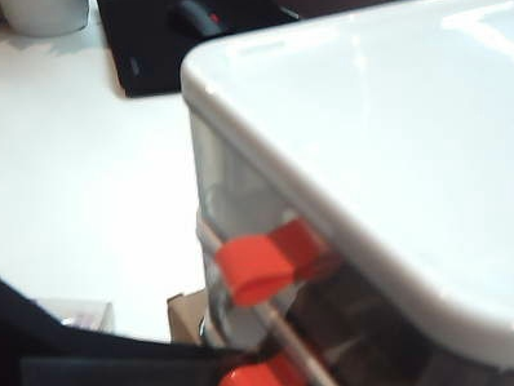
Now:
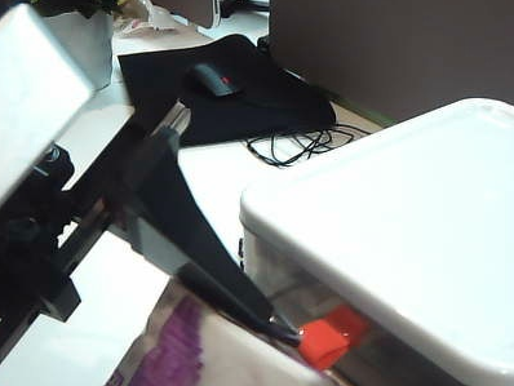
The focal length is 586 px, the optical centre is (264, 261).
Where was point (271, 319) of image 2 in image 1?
moved
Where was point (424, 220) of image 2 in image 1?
[492, 132]
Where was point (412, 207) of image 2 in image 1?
[470, 114]
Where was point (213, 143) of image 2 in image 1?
hidden
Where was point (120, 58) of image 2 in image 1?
out of view
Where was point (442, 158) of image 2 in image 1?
[505, 50]
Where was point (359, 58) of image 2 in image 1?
out of view
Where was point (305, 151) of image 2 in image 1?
hidden
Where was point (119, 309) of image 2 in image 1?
[85, 275]
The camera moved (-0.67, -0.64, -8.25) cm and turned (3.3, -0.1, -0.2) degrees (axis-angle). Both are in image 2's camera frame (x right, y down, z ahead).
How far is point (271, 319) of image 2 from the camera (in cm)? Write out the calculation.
Match in image 1: it moved, so can't triangulate
Depth ≈ 20.5 cm
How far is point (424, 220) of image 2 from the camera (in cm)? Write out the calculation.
Match in image 1: (492, 132)
Lens distortion: small
Without the rotation = (492, 132) rotated by (-3.3, 0.1, 0.2) degrees = (491, 168)
Disparity in x = 491 − 424 = 67 px
Pixels from centre = 491 − 264 = 227 px
Depth = (focal length × move right − pixels from centre × move ahead) / disparity = (586 × (-0.67) − 227 × (-8.25)) / 67 = (-392.62 − (-1872.75)) / 67 = 1480.13 / 67 = 22.1 cm
